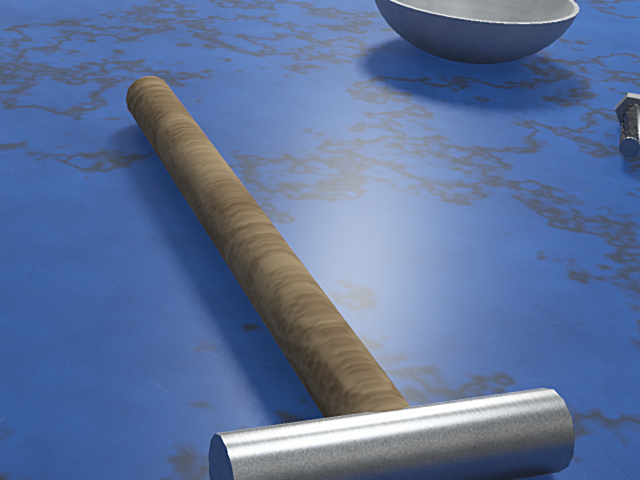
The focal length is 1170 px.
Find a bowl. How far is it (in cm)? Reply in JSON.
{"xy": [479, 34], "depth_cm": 74.1}
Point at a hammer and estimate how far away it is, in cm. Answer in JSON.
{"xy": [336, 354], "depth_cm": 38.2}
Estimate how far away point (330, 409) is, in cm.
37.0
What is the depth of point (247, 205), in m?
0.480
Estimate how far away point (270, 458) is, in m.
0.329
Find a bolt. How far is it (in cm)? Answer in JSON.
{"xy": [629, 125], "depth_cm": 65.4}
